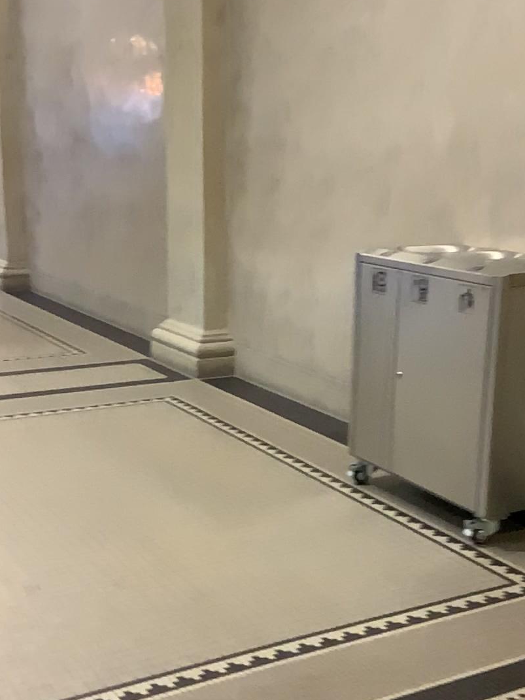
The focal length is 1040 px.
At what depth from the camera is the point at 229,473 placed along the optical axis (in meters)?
4.60

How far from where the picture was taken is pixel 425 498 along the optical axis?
4.35m

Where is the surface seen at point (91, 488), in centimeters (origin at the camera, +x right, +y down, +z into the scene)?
(-72, 59, 440)

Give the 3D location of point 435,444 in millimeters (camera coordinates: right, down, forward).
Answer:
(692, 379, 4167)

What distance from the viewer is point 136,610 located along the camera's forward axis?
326 cm

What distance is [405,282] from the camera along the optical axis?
4.19 meters

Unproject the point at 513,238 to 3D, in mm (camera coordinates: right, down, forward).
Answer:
(1046, -463, 4371)

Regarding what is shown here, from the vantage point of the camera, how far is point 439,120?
471 centimetres

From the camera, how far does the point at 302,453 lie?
16.3ft

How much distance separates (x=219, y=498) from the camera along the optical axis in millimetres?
4290

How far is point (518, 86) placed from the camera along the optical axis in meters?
4.28

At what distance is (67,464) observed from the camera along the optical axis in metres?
4.71

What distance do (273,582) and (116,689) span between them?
0.84 metres
